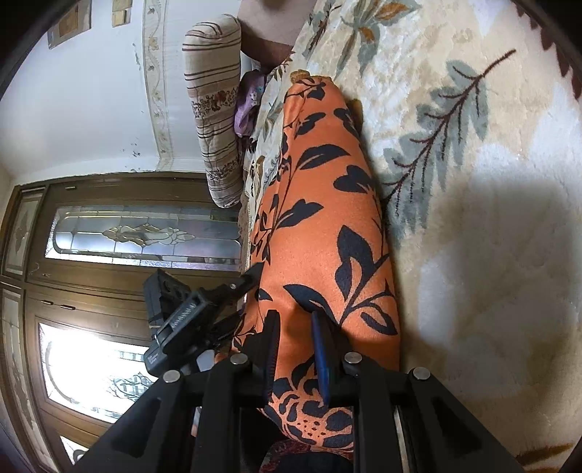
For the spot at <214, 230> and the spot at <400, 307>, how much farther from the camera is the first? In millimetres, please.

around 1044 millimetres

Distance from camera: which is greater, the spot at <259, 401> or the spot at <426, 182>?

the spot at <426, 182>

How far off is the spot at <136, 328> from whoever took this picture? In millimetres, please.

around 835 millimetres

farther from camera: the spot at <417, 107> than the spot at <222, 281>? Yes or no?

no

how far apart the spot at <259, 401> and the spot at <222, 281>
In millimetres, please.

around 1078 millimetres

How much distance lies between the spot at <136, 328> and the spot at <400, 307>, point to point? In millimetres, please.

around 1144 millimetres

